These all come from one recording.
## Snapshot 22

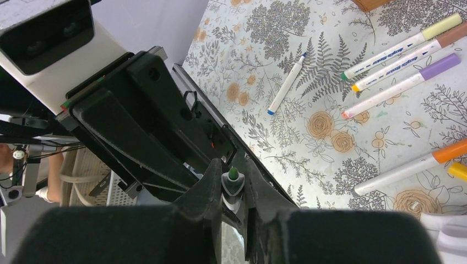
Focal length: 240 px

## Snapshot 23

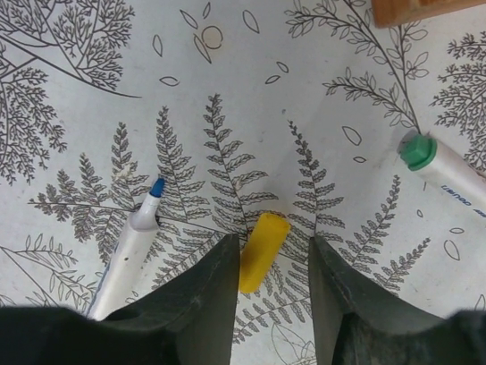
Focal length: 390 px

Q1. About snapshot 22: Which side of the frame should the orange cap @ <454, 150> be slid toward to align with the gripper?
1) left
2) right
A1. 1)

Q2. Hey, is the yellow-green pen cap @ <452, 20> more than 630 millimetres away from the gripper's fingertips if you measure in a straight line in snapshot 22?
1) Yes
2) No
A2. 2)

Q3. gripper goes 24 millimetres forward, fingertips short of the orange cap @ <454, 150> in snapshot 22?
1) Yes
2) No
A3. 1)

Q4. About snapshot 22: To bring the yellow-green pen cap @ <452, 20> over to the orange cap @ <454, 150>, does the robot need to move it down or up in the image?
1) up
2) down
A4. 2)

